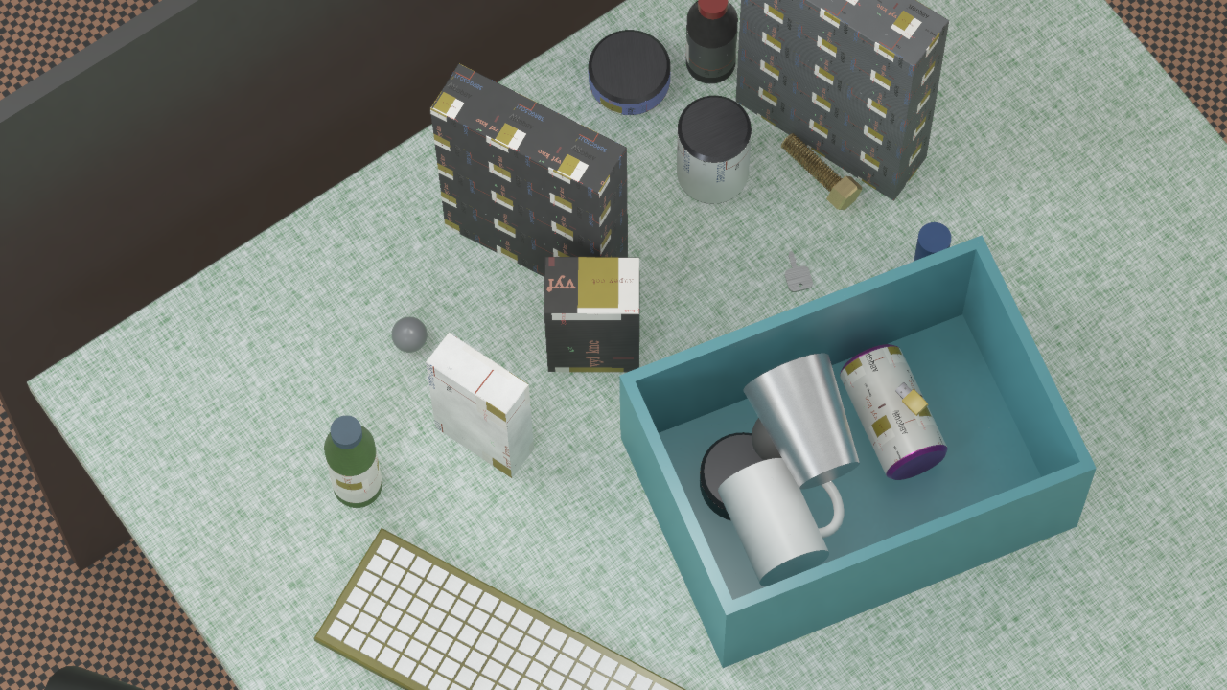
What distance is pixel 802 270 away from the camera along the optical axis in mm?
3784

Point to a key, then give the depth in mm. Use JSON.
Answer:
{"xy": [798, 276], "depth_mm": 3782}

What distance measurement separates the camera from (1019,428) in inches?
146.17

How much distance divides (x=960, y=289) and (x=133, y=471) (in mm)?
840

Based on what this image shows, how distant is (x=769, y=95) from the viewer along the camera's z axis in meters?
3.791

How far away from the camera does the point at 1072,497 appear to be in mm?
3584

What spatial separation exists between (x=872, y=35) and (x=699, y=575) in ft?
1.765

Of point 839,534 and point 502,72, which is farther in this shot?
point 502,72

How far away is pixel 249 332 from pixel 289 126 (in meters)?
0.259

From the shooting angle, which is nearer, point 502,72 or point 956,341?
point 956,341

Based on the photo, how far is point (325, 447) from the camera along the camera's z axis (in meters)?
3.601

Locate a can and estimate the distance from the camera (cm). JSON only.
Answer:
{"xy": [887, 413], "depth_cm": 365.8}

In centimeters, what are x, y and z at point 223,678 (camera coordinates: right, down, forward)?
(-47.2, 40.3, 451.7)

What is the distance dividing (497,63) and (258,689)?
32.83 inches

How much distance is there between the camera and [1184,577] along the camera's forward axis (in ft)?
12.018

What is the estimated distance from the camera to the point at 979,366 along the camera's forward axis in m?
3.744

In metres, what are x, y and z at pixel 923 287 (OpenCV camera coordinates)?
(0.303, -0.056, 3.649)

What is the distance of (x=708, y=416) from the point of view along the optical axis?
3.727 metres
